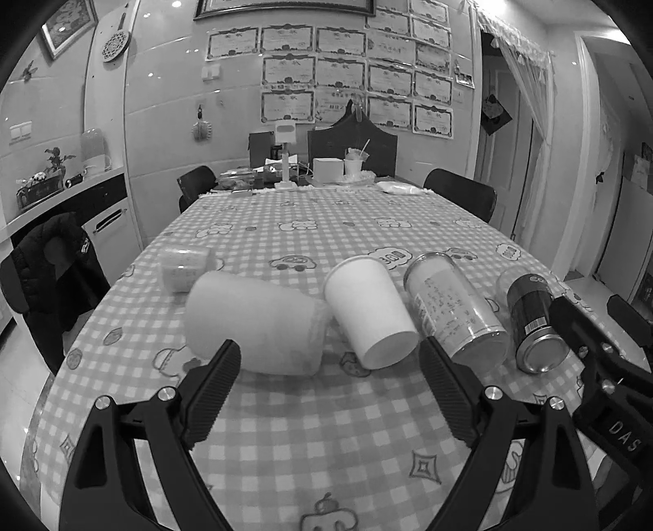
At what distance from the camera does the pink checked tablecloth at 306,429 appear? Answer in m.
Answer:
0.159m
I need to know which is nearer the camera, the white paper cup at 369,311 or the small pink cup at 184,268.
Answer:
The white paper cup
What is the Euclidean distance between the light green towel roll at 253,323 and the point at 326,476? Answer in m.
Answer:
0.119m
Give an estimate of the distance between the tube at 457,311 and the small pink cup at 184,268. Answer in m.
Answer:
0.289m
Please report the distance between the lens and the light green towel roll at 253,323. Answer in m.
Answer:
0.168m
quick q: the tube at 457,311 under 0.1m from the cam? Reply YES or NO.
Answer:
NO
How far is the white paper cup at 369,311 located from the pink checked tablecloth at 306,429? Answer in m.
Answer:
0.106m
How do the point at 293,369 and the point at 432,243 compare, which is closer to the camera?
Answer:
The point at 293,369
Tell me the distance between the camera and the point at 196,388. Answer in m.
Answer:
0.073m
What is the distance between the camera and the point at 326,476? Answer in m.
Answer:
0.127m
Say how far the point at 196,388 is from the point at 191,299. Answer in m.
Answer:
0.107m
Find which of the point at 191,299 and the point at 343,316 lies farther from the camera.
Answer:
The point at 343,316
